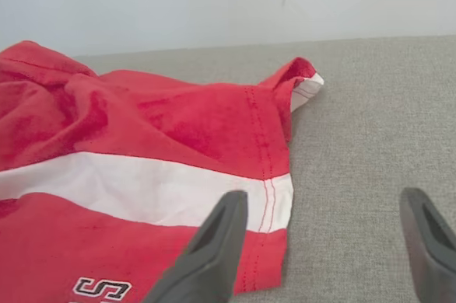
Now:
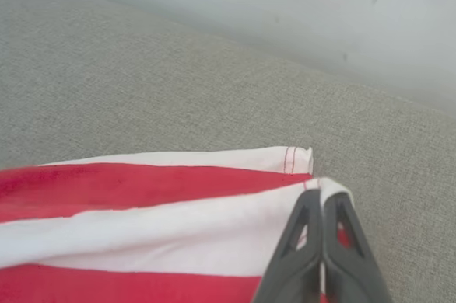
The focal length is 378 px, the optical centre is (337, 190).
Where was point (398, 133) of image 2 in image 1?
[322, 41]
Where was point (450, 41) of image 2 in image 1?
[344, 9]
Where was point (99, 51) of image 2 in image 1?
[94, 60]
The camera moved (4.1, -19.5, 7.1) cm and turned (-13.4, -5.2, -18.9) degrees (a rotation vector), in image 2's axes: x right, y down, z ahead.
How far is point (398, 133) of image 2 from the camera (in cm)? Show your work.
Same point in image 1: (322, 41)
Lens distortion: small
Corrected for the turn = (322, 41) rotated by (13.4, 5.2, 18.9) degrees = (428, -64)
Shift in y = -64 - 133 = -197 px
Pixels from centre = -64 - 190 = -254 px
Depth = (focal length * move down - pixels from centre * move ahead) / shift = (378 * (-19.5) - (-254) * 7.1) / (-197) = (-7371 - (-1803.4)) / (-197) = -5567.6 / (-197) = 28.3 cm
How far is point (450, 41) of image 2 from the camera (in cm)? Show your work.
Same point in image 1: (344, 9)
Lens distortion: small
Corrected for the turn = (344, 9) rotated by (13.4, 5.2, 18.9) degrees = (467, -97)
Shift in y = -97 - 41 = -138 px
Pixels from centre = -97 - 190 = -287 px
Depth = (focal length * move down - pixels from centre * move ahead) / shift = (378 * (-19.5) - (-287) * 7.1) / (-138) = (-7371 - (-2037.7)) / (-138) = -5333.3 / (-138) = 38.6 cm
